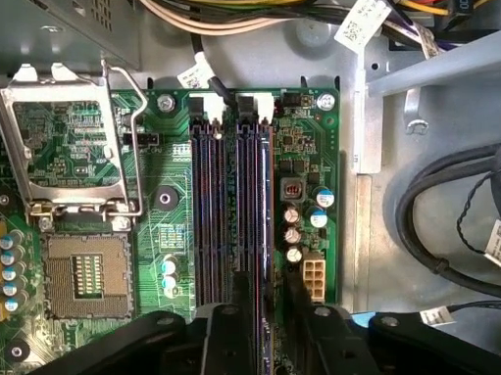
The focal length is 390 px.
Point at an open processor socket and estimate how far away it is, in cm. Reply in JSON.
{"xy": [82, 274], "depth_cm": 18.3}
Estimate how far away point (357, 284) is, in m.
0.20
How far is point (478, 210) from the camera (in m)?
0.20
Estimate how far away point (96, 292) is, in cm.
18.4
